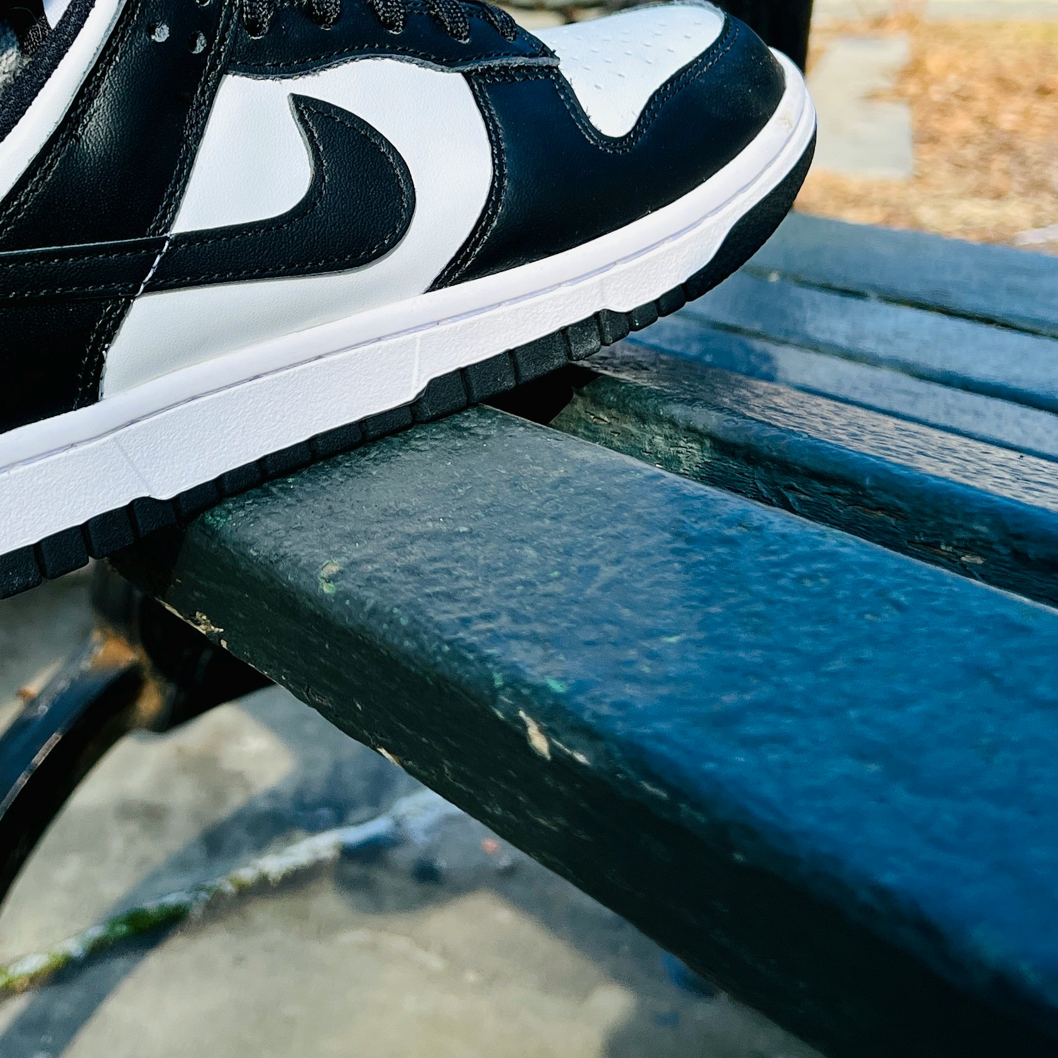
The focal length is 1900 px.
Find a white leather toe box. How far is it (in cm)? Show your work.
Location: (631, 58)
Edge pixels: (573, 88), (719, 9)
Span in the image = sqrt((719 - 573)^2 + (88 - 9)^2) = 166 px
Real span ≈ 4.5 cm
Distance from the camera = focal length * real span / span in the image = 1900 * 4.5 / 166 = 51.5 cm
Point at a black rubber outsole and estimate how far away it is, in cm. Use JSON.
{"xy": [238, 478], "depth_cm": 43.5}
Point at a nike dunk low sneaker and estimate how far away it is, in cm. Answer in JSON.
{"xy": [178, 260], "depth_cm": 43.5}
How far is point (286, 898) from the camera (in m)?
0.716
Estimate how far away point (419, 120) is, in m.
0.465
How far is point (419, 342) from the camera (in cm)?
46.0
